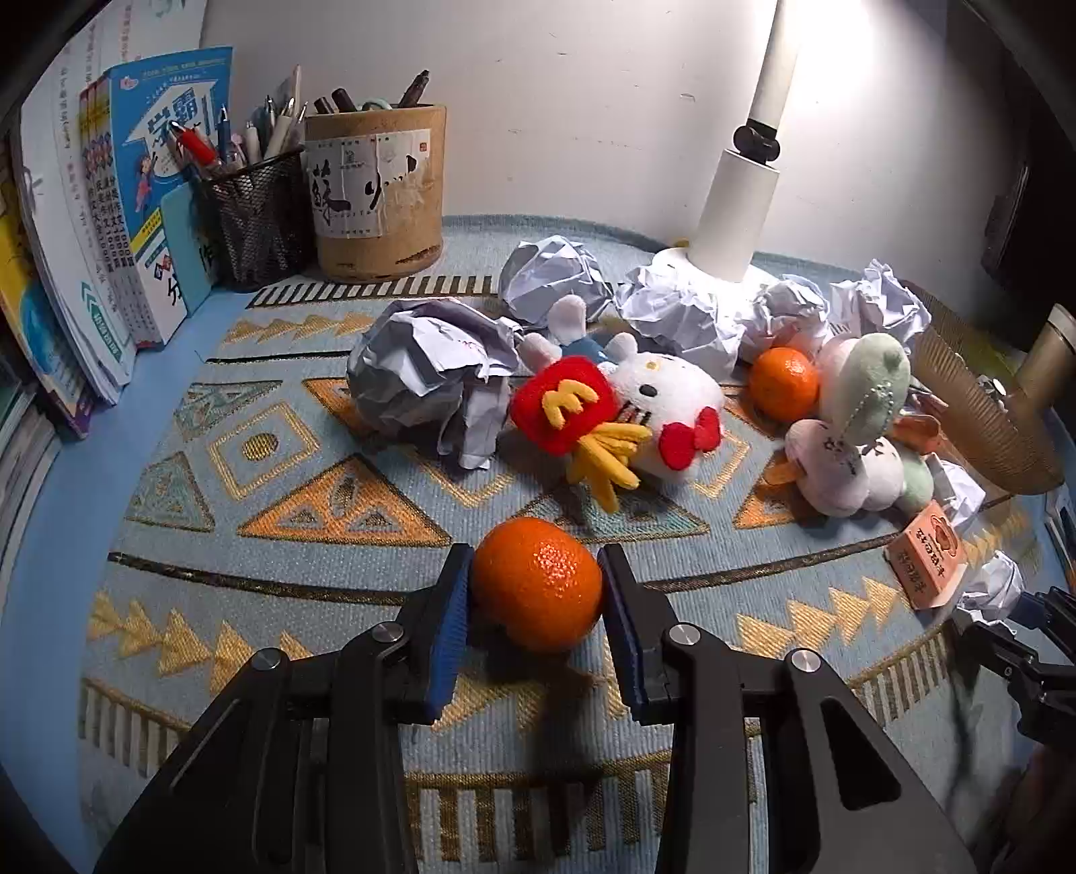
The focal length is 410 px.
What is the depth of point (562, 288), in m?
0.20
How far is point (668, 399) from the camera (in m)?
0.15
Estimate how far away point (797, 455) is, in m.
0.16
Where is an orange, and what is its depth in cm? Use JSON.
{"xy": [536, 581], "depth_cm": 9.6}
